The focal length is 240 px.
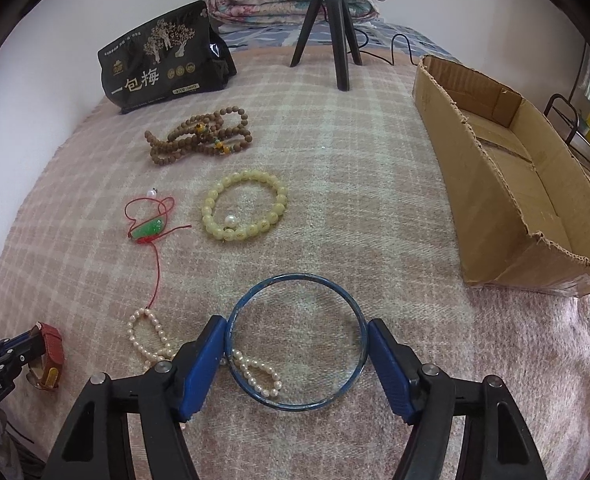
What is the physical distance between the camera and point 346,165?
0.174 meters

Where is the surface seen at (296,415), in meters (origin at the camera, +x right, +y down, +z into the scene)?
(0.001, 0.084, 0.094)

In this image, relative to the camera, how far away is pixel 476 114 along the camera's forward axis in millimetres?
219

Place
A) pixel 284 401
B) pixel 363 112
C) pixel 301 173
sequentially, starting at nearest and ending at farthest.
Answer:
pixel 284 401, pixel 301 173, pixel 363 112

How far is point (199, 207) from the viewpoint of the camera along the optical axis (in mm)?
165

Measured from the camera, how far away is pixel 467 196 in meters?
0.115

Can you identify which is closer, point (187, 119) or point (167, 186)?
point (167, 186)

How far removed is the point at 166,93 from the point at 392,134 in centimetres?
33.1

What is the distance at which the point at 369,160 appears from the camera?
176mm

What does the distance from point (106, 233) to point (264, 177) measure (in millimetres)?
147

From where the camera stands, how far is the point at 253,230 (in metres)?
0.146

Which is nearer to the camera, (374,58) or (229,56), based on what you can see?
(229,56)

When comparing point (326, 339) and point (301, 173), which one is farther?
point (301, 173)

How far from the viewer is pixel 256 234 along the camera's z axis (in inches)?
5.85

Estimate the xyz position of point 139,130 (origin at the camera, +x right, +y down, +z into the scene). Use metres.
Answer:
(-0.209, -0.153, 0.255)

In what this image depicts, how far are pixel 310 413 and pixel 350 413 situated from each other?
20mm

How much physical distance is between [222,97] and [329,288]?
11.00 inches

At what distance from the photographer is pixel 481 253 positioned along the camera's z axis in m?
0.100

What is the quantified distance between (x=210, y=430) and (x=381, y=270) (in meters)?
0.129

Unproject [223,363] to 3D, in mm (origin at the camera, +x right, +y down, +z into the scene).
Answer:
(-37, 63, 109)

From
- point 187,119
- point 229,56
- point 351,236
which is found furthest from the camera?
point 229,56

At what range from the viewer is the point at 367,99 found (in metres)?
0.238

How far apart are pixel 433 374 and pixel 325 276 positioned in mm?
79
